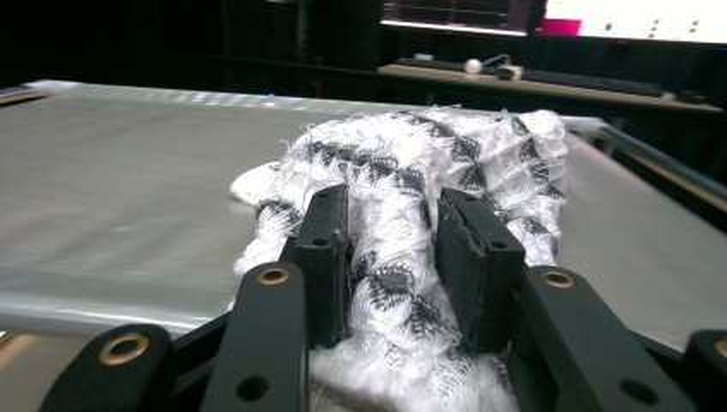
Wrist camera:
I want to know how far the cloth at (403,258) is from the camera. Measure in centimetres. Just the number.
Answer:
9.4
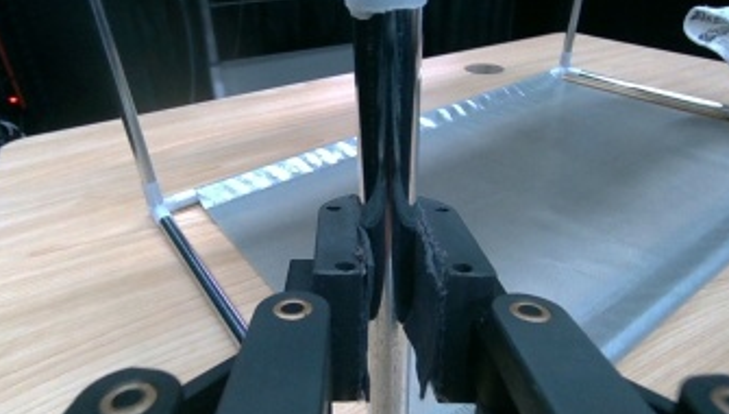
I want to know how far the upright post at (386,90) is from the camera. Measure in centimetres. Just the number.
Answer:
8.4
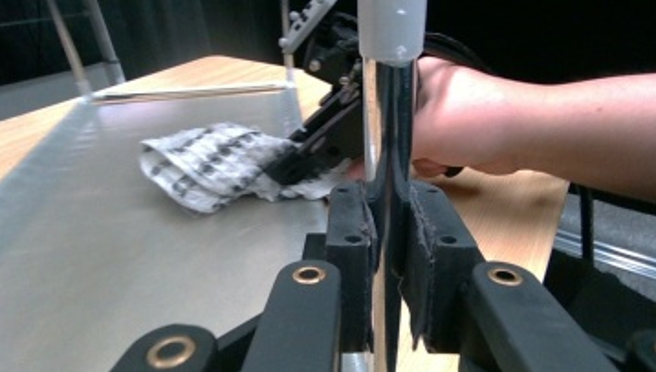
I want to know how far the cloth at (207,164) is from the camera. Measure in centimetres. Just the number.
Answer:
31.2
